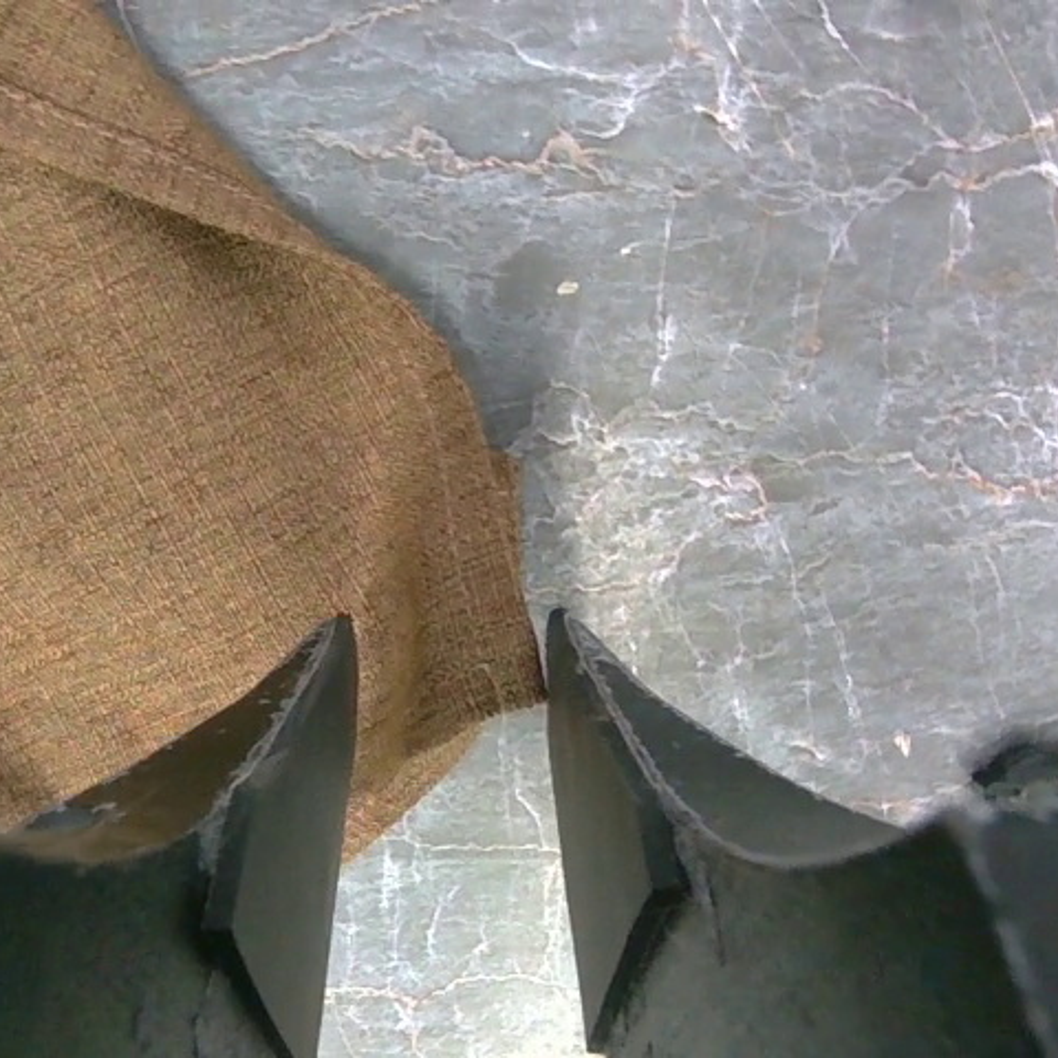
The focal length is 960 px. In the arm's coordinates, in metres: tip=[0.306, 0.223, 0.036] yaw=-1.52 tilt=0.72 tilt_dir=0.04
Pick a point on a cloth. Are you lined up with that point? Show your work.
Cloth: pixel (1, 430)
Where the gripper would land if lowered vertically: (449, 611)
Offset right in the image ~ -0.077 m
Offset up in the image ~ 0.032 m
Image right, in the arm's axes = (cos(yaw), sin(yaw)) = (cos(-1.52), sin(-1.52)) = (0.051, -0.999)
Image up, in the arm's axes = (-sin(yaw), cos(yaw)) = (0.999, 0.051)
Move = offset right * image right + offset up * image up = -0.077 * (0.051, -0.999) + 0.032 * (0.999, 0.051) = (0.028, 0.079) m
Goal = tip + move = (0.306, 0.223) + (0.028, 0.079) = (0.334, 0.302) m
Distance to move = sqrt(0.028**2 + 0.079**2) = 0.084 m
Lined up (within 0.02 m)? 0.084 >= 0.02, so no
